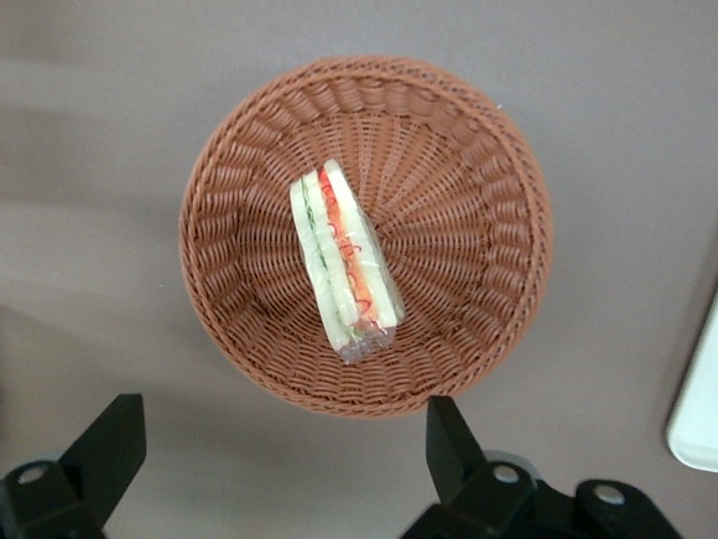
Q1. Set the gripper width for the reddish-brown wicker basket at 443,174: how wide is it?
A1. About 11.5 in

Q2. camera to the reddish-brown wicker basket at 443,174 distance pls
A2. About 15.8 in

